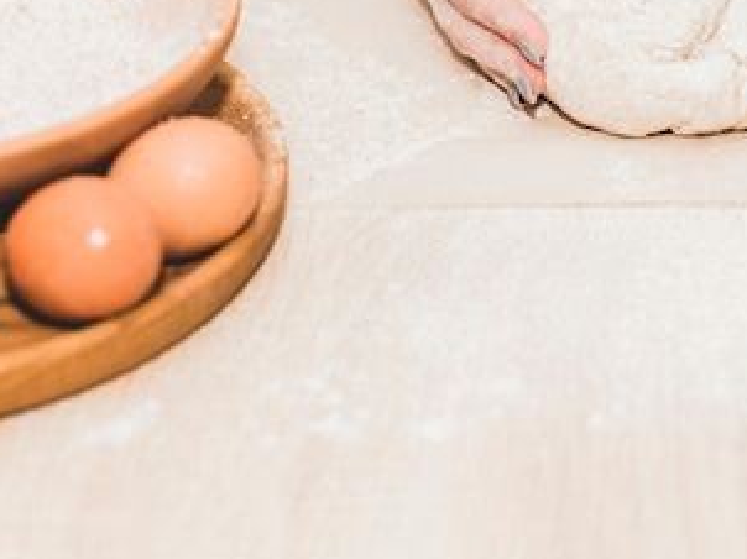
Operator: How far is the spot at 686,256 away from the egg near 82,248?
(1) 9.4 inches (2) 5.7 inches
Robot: (1) 9.4 inches
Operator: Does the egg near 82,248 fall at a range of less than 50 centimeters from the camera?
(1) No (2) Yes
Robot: (1) No
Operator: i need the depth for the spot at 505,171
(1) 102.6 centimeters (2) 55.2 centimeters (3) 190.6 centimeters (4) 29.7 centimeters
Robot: (1) 102.6 centimeters
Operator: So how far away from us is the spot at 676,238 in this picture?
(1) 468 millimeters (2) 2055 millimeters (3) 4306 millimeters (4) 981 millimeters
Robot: (4) 981 millimeters
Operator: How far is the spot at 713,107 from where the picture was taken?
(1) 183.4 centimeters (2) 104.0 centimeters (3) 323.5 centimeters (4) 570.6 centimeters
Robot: (2) 104.0 centimeters
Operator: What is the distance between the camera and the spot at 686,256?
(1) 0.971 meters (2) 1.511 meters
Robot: (1) 0.971 meters
